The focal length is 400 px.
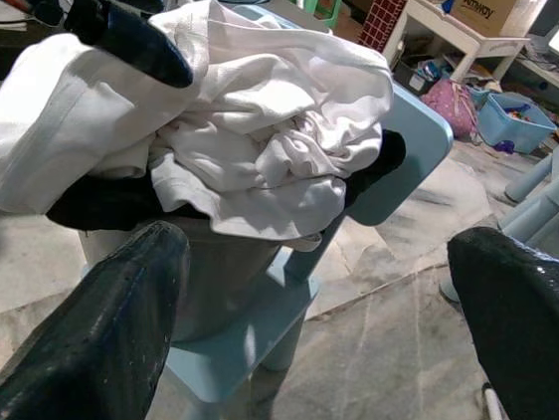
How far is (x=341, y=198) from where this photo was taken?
379mm

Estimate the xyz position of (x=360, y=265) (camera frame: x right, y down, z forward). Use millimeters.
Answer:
(237, 162, 1169)

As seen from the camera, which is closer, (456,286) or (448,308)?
(456,286)

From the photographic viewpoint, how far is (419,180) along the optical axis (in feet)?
1.660

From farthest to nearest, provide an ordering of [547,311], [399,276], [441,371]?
[399,276]
[441,371]
[547,311]

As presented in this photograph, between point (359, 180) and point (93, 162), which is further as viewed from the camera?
point (359, 180)

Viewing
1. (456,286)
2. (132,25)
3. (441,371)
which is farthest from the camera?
(441,371)

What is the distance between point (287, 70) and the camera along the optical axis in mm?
379

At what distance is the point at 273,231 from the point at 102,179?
0.142 m

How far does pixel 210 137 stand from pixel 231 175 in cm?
3.6

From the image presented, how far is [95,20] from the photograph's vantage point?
0.229 meters

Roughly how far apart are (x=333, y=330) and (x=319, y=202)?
715mm

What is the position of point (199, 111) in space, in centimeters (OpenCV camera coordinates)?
(-6.7, -8.2, 34.3)

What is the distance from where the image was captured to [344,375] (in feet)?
3.038

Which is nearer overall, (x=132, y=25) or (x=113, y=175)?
(x=132, y=25)

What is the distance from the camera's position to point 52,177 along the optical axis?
0.914 ft

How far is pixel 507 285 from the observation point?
0.253 ft

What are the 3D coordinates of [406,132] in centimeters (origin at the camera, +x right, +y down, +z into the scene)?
(15.7, -9.5, 49.7)

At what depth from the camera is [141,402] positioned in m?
0.075

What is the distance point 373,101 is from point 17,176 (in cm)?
30.8

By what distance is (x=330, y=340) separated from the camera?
3.205 feet

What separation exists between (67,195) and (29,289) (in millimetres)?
729

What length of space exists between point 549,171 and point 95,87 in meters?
1.712
